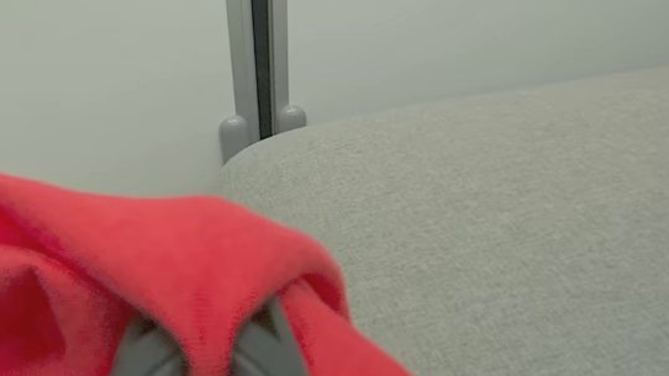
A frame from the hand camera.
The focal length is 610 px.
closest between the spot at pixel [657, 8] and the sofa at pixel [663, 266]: The sofa at pixel [663, 266].
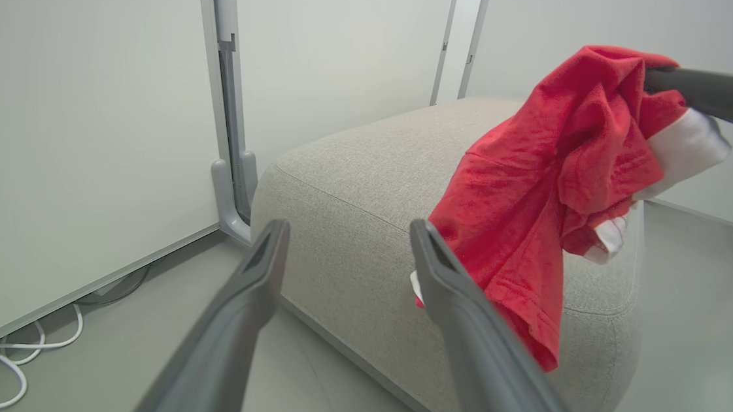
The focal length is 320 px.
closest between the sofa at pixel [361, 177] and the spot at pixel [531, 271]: The spot at pixel [531, 271].
